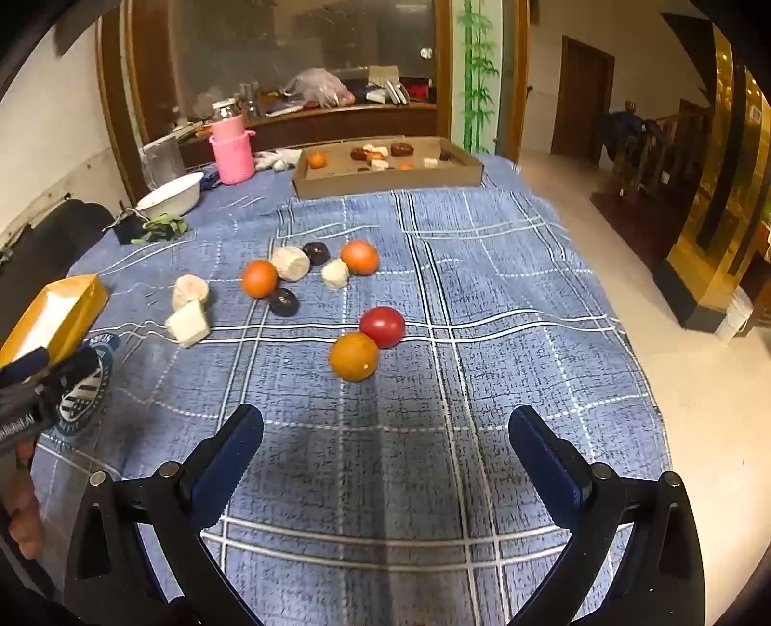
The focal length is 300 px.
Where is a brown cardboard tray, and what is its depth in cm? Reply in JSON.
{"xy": [338, 176], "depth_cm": 38.8}
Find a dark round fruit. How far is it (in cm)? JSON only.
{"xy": [285, 305], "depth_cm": 23.5}
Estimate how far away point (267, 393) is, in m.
0.191
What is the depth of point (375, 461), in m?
0.158
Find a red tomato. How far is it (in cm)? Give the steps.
Position in the image: (381, 324)
Opposite edges: (367, 311), (401, 340)
Size in pixels = sqrt((401 - 367)**2 + (340 - 311)**2) = 45 px
Physical size ~ 3.1 cm
Depth = focal length * physical size / size in pixels = 300 * 3.1 / 45 = 20.7 cm
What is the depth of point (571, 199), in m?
2.238
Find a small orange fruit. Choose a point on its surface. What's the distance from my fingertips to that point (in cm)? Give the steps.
Where the fingertips would meet: pixel (385, 403), depth ~ 12.9 cm
Small orange fruit: pixel (354, 353), depth ~ 18.2 cm
Ahead = object depth - fingertip depth = 18.2 - 12.9 = 5.3 cm
Right of the fingertips ~ -1.8 cm
Down from the fingertips ~ -1.7 cm
Distance = sqrt(ahead**2 + right**2 + down**2) = sqrt(5.3**2 + (-1.8)**2 + (-1.7)**2) = 5.8 cm
